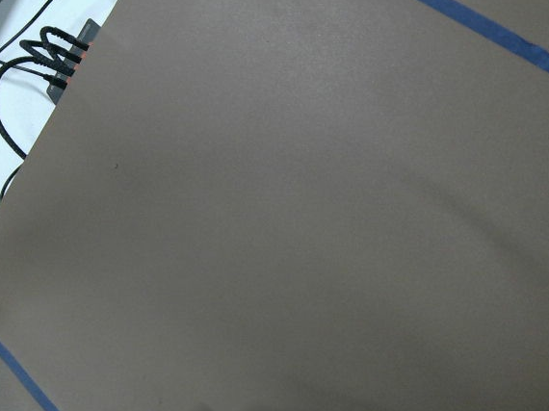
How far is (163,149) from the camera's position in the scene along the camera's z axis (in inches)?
12.97

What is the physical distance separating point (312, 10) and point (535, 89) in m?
0.146

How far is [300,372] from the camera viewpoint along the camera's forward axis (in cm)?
28.7

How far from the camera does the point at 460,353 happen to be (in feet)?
0.834

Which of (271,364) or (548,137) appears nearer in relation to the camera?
(548,137)

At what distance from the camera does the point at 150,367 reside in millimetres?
326

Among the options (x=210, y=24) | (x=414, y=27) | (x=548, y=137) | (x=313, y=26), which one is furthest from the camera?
(x=210, y=24)

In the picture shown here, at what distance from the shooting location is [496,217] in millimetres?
251

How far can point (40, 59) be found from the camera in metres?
0.377

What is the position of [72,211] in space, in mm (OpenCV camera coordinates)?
(-159, 4, 356)

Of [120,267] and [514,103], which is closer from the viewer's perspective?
[514,103]

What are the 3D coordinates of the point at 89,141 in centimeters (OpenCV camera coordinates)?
(-14.6, -5.1, 35.3)

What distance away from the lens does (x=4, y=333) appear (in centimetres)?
37.5

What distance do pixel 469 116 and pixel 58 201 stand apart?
1.015 ft

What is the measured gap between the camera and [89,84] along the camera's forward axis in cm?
35.5

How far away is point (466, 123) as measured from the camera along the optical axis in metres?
0.258

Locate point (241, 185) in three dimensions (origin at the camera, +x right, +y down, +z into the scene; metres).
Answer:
(-0.023, -0.014, 0.306)

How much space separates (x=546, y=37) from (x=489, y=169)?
0.081 meters

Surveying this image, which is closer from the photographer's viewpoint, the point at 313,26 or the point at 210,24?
the point at 313,26

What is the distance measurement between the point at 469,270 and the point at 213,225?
16.7cm

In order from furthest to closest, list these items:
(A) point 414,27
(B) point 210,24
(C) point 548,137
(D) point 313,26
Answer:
(B) point 210,24, (D) point 313,26, (A) point 414,27, (C) point 548,137

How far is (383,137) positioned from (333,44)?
70mm

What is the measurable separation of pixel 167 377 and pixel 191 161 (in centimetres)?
15.5
